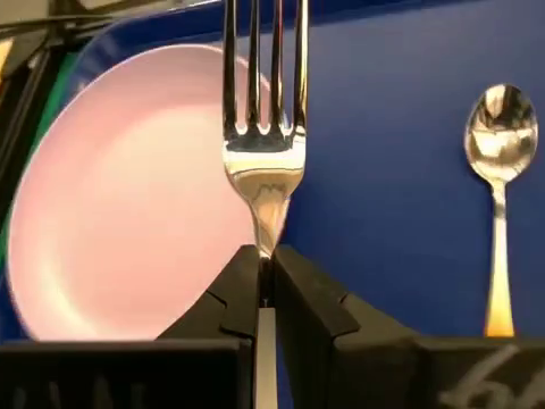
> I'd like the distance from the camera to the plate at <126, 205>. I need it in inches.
~12.0 inches
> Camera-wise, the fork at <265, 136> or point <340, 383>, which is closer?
Point <340, 383>
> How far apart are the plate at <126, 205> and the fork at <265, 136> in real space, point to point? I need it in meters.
~0.230 meters
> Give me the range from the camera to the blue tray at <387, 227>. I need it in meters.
~0.237 meters
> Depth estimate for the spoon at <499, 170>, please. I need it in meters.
~0.228 meters
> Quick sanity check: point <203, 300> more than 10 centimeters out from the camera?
No
